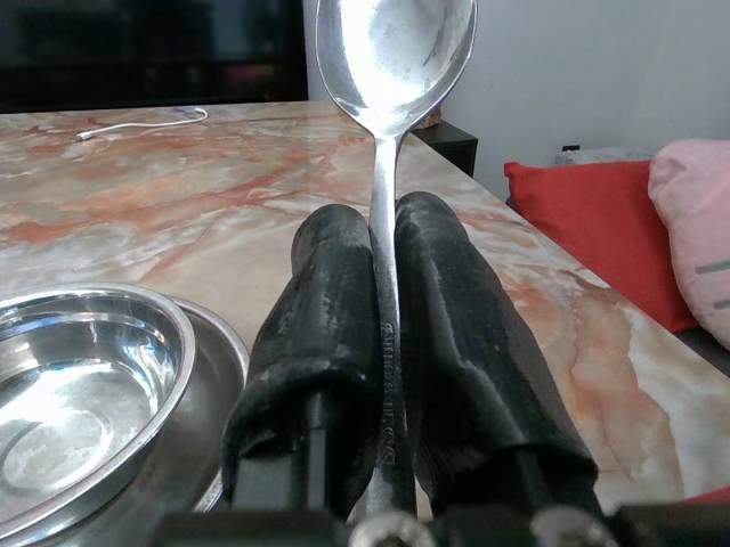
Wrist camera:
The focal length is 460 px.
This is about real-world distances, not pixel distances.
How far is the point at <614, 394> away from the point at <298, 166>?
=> Approx. 0.436 meters
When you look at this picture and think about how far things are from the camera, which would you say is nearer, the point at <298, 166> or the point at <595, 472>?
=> The point at <595, 472>
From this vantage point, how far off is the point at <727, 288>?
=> Approx. 0.608 meters
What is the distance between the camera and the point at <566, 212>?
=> Approx. 0.802 meters
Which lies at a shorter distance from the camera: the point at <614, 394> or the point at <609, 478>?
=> The point at <609, 478>
